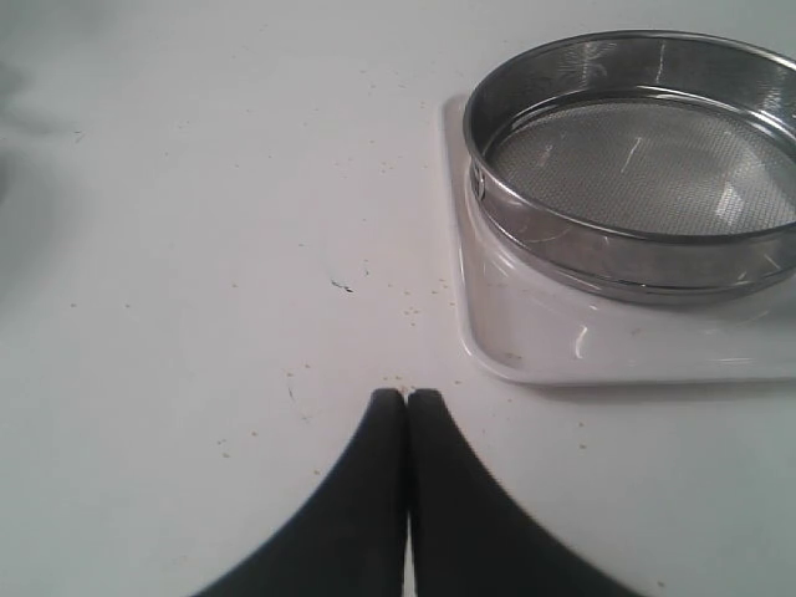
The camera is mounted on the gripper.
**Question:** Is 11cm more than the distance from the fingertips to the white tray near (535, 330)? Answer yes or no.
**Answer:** no

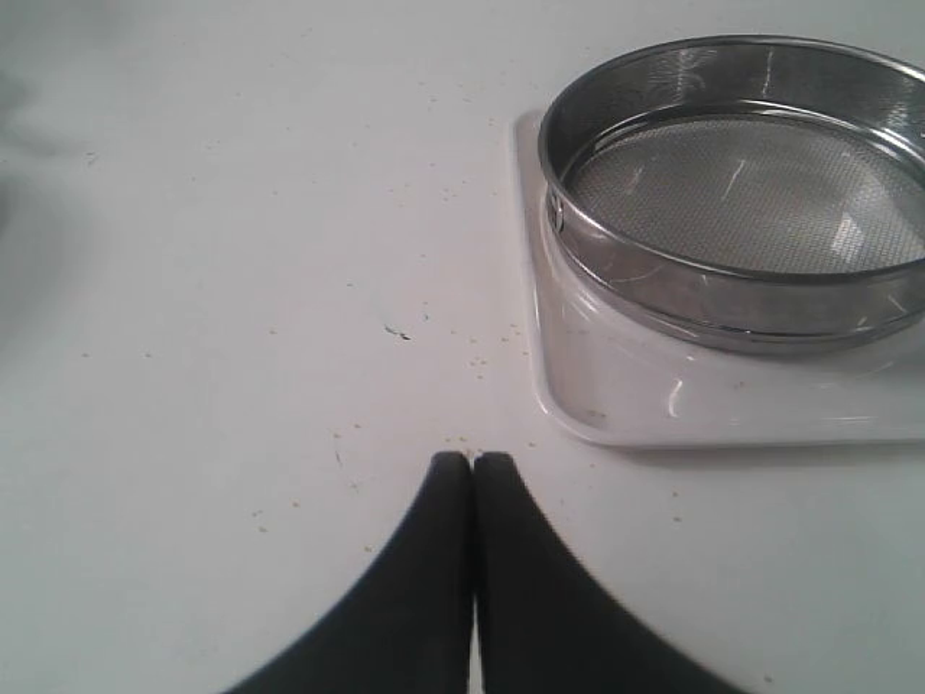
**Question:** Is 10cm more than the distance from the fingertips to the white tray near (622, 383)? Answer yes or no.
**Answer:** no

